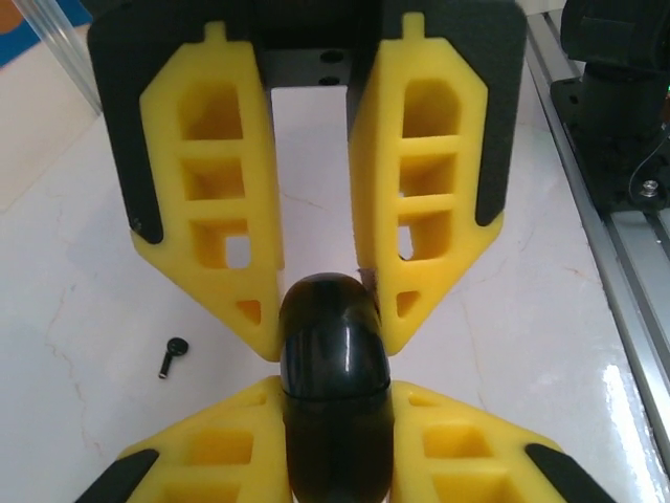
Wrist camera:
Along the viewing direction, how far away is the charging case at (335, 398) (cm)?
The distance from the camera to the charging case at (335, 398) is 6.7 centimeters.

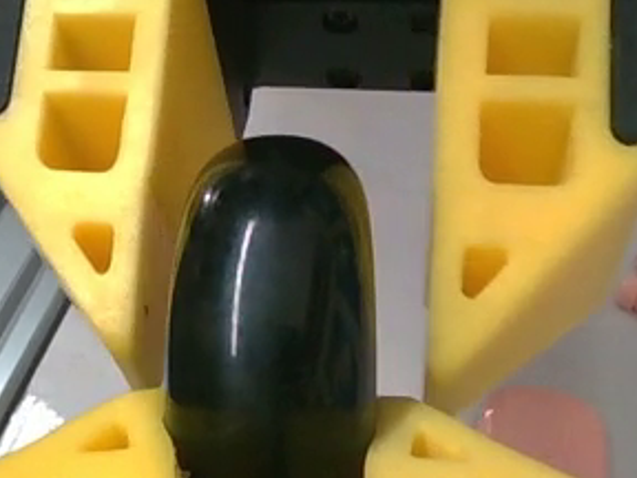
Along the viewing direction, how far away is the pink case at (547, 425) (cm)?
The distance from the camera to the pink case at (547, 425) is 32.4 centimeters.

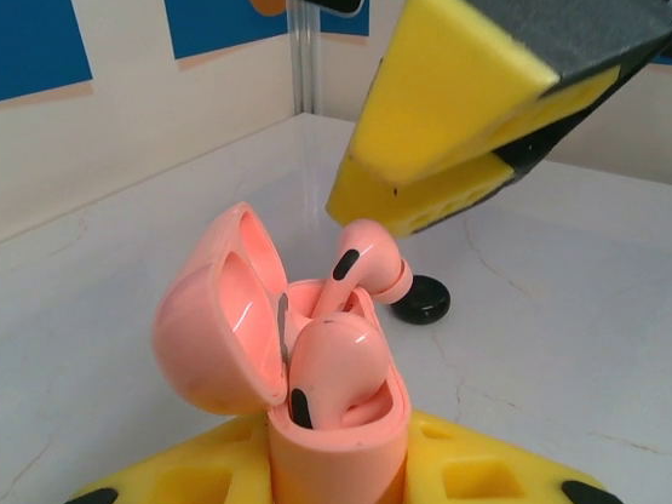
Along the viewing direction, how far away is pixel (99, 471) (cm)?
The distance from the camera to pixel (99, 471) is 27.4 centimeters.

